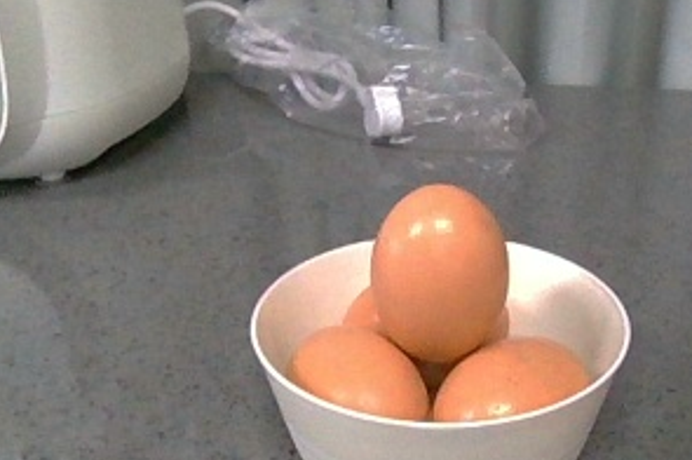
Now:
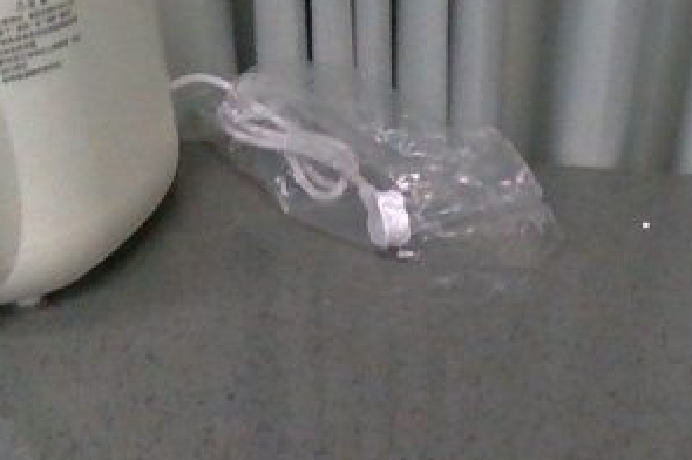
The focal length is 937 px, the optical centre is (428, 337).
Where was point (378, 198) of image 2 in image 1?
[373, 91]
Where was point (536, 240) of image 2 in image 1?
[520, 126]
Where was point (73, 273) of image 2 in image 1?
[93, 148]
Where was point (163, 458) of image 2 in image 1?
[174, 278]
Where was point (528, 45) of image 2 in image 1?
out of view
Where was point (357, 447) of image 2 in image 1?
hidden
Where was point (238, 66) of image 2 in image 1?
out of view
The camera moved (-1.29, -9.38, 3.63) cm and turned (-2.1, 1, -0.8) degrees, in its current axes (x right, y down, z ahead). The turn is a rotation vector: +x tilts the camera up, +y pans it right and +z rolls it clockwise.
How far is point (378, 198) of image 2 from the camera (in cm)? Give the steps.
Match in image 1: (373, 91)
Lens distortion: small
With the camera's turn undone = (373, 91) rotated by (2.1, -1, 0.8) degrees = (360, 53)
Disparity in y = 53 - 198 = -145 px
Pixels from centre = 53 - 337 = -284 px
Depth = (focal length * move down - pixels from centre * move ahead) / disparity = (937 * (-9.38) - (-284) * 3.63) / (-145) = (-8789.06 - (-1030.92)) / (-145) = -7758.14 / (-145) = 53.5 cm
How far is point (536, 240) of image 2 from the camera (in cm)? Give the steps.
Match in image 1: (520, 126)
Lens distortion: small
With the camera's turn undone = (520, 126) rotated by (2.1, -1, 0.8) degrees = (507, 91)
Disparity in y = 91 - 240 = -149 px
Pixels from centre = 91 - 337 = -246 px
Depth = (focal length * move down - pixels from centre * move ahead) / disparity = (937 * (-9.38) - (-246) * 3.63) / (-149) = (-8789.06 - (-892.98)) / (-149) = -7896.08 / (-149) = 53.0 cm
